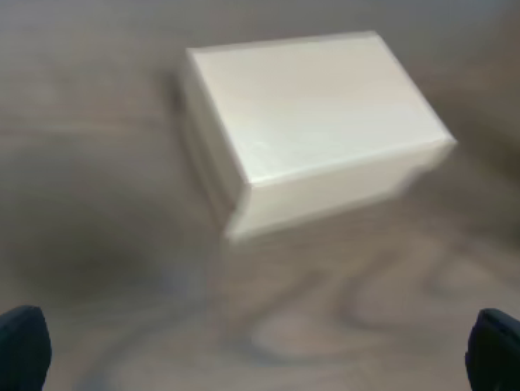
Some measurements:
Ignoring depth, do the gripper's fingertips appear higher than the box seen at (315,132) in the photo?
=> no
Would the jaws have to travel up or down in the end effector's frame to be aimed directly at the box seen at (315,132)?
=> down
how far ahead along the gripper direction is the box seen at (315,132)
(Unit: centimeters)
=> 26.2
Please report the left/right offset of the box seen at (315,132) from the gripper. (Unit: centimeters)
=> 4.7 to the right
